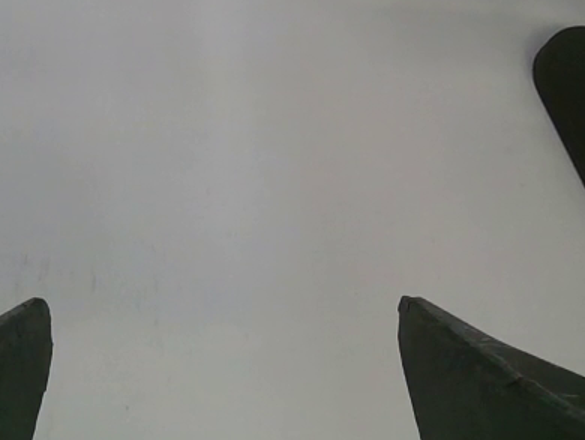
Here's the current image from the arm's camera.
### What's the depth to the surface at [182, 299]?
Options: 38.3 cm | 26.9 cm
38.3 cm

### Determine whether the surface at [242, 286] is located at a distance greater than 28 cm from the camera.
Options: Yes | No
Yes

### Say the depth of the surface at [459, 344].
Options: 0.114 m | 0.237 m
0.114 m

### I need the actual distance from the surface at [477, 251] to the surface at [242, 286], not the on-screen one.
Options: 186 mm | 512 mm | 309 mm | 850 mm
186 mm

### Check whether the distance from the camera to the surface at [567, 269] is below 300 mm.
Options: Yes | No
No

